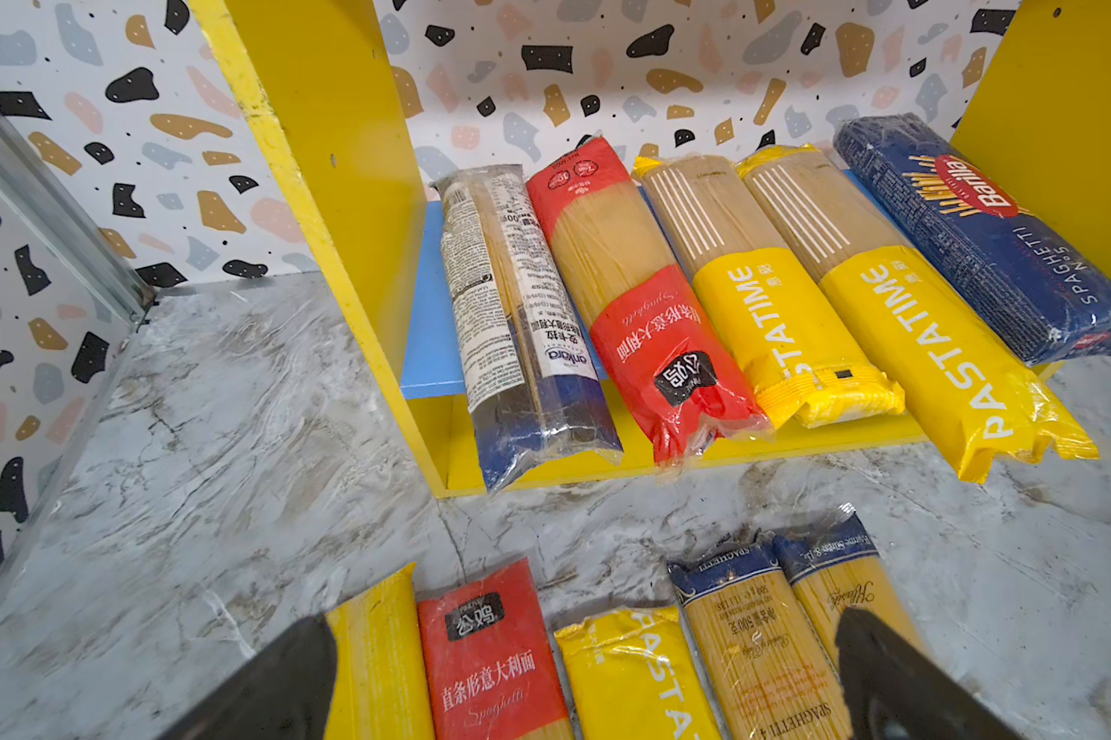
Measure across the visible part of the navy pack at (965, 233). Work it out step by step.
True span ≈ 26.5 cm
Edge pixels: (841, 128), (1107, 354)
Span in pixels = √((1107 − 841)² + (354 − 128)²) = 349 px
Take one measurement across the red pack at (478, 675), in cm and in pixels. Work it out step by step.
True span ≈ 8.1 cm
Edge pixels: (429, 688), (551, 656)
Span in pixels = √((551 − 429)² + (688 − 656)²) = 126 px
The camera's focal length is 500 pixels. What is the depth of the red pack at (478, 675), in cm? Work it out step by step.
Distance = focal length × true span / span in pixels = 500 × 8.1 / 126 = 32.1 cm
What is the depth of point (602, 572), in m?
0.394
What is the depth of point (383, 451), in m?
0.461
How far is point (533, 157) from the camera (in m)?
0.592
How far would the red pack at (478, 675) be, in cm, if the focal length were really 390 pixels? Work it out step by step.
Distance = focal length × true span / span in pixels = 390 × 8.1 / 126 = 25.1 cm
